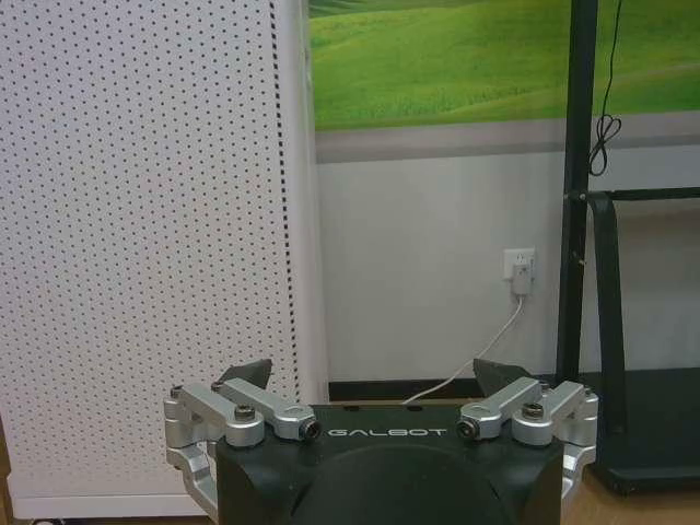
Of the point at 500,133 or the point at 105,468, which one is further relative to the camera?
the point at 500,133

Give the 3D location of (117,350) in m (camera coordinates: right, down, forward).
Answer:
(-0.386, 0.135, 0.715)

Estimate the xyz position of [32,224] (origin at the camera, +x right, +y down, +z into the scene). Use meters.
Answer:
(-0.504, -0.071, 0.681)

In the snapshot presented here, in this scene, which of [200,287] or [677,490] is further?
[677,490]

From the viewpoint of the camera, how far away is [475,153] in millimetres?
1147

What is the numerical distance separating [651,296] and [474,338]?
1.653ft

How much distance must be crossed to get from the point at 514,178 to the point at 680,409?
0.674 m

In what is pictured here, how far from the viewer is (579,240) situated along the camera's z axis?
1.030 m

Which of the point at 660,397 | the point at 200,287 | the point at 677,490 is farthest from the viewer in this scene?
the point at 660,397

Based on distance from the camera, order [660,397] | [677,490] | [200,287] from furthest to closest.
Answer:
1. [660,397]
2. [677,490]
3. [200,287]

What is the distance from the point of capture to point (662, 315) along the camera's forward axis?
1206 millimetres

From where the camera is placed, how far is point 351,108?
113.9 centimetres

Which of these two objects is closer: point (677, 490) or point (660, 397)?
point (677, 490)

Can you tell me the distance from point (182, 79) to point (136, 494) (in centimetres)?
70.6

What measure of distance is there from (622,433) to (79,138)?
45.43 inches

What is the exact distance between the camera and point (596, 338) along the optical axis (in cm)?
121.8

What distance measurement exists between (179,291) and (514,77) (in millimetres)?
971

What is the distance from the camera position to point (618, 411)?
0.901 m

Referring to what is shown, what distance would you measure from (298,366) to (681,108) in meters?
1.173

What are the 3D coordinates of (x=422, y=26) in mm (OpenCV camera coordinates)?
(185, -619, 1096)

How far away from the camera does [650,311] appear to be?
1.205 meters

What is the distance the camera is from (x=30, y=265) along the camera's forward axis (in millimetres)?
693

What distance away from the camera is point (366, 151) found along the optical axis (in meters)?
1.157
